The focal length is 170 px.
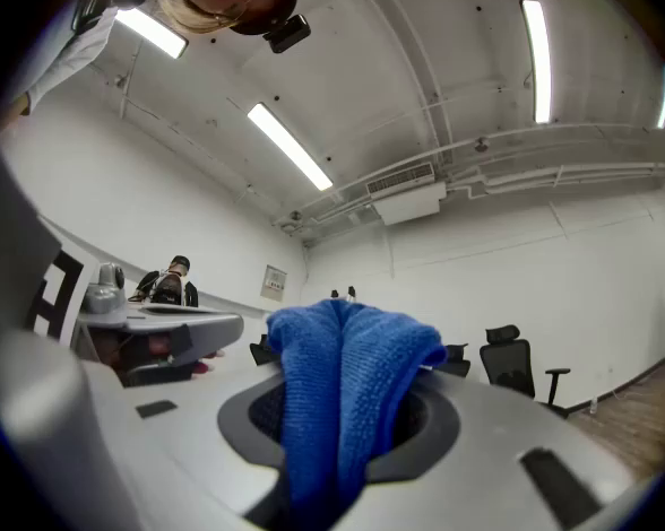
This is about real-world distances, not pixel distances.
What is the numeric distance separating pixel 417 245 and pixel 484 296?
1235mm

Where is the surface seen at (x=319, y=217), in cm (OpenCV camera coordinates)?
(-24.9, -90.5, 312.7)

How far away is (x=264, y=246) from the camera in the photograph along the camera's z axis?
2992 millimetres

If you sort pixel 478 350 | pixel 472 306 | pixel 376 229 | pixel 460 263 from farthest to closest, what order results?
pixel 376 229
pixel 460 263
pixel 472 306
pixel 478 350

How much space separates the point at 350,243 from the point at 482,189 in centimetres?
244.3

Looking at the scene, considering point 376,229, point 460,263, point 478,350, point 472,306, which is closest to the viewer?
point 478,350

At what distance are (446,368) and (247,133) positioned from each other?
3.67m

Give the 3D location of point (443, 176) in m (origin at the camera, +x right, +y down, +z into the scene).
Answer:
(1.577, -1.291, 1.981)

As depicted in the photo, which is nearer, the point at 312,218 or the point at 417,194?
the point at 417,194

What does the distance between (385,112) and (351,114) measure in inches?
16.98

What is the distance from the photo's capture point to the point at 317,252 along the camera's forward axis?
12.544 ft

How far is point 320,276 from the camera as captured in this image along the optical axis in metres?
3.47

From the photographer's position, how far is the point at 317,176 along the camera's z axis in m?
2.02

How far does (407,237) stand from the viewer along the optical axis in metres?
2.66

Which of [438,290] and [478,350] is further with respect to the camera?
[438,290]

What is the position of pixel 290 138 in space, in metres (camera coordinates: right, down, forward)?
(-0.479, -1.381, 1.583)

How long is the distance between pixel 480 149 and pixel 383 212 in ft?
5.13

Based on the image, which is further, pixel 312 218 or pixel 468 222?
pixel 312 218

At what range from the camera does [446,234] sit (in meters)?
2.27

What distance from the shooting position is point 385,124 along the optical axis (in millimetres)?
1666

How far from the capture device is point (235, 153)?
214.0 cm

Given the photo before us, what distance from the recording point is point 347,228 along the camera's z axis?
3.40m

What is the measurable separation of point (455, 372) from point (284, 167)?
130.17 inches
